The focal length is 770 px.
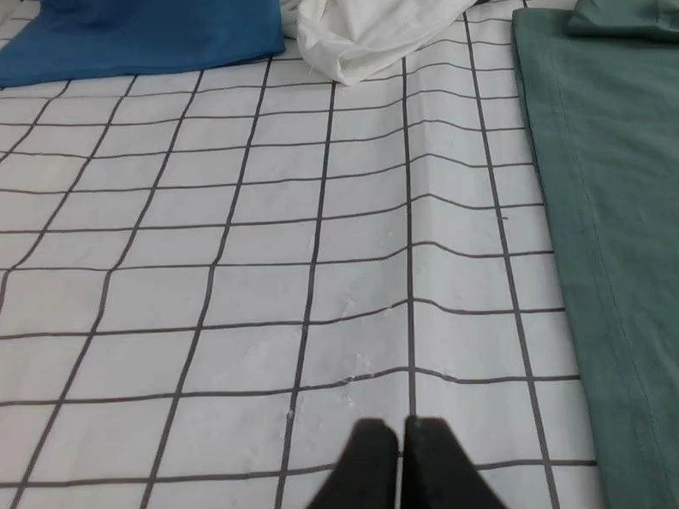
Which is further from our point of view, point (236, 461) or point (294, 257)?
point (294, 257)

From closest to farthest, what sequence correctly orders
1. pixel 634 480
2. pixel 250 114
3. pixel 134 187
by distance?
pixel 634 480, pixel 134 187, pixel 250 114

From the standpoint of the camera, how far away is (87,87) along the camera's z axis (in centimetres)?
55.4

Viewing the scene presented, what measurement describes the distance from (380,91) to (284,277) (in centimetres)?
19.3

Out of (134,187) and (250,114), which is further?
(250,114)

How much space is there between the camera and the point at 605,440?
265mm

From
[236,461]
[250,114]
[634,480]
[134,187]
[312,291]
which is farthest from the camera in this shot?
[250,114]

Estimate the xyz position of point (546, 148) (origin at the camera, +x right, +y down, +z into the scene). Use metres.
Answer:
(0.115, -0.059, 0.427)

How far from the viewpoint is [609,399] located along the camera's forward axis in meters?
0.28

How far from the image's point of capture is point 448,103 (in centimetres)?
47.5

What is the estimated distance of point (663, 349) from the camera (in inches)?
11.70

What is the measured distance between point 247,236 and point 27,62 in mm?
301

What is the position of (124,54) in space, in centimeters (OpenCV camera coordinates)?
(-15.7, -14.7, 58.5)

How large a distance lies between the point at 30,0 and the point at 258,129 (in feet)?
1.20

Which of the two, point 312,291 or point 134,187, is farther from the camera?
point 134,187

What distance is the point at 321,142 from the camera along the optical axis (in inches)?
18.09

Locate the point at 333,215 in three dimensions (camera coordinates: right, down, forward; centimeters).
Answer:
(-0.3, -2.0, 39.7)

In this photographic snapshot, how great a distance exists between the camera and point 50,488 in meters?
0.28

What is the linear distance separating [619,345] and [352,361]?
107mm

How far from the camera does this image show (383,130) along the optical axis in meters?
0.46

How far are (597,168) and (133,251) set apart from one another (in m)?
0.24

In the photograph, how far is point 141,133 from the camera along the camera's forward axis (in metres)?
0.49

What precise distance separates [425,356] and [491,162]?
0.526 ft
